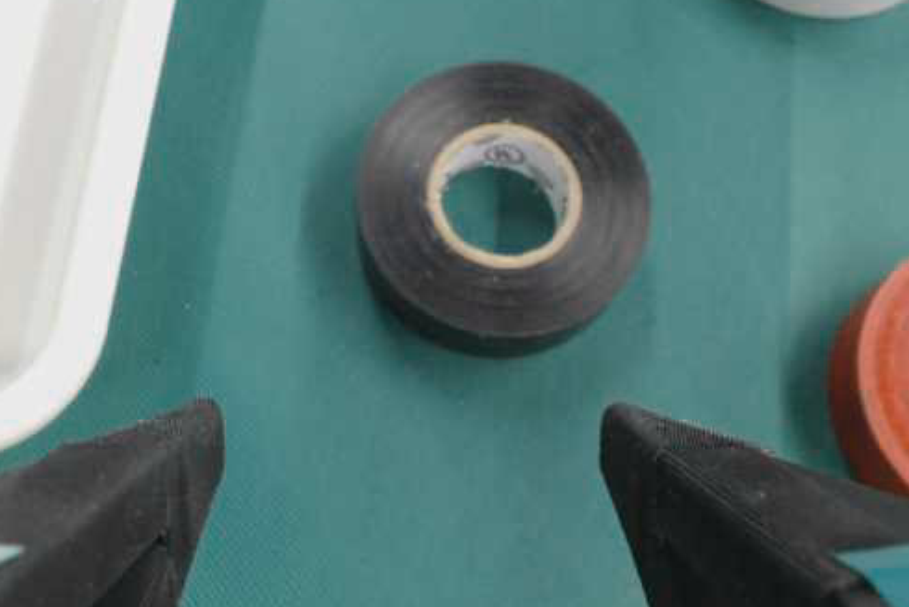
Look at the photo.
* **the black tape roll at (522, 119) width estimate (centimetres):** 6.9
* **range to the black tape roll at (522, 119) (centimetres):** 28.4
